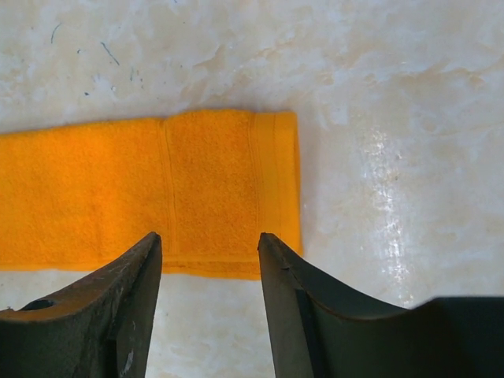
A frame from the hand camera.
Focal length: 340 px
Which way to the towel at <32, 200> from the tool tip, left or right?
left
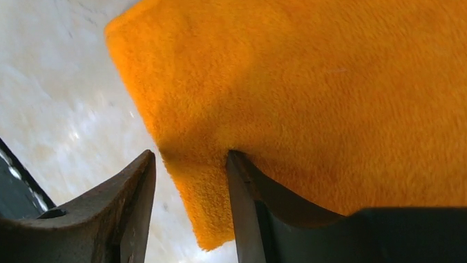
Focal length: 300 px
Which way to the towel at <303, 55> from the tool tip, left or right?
right
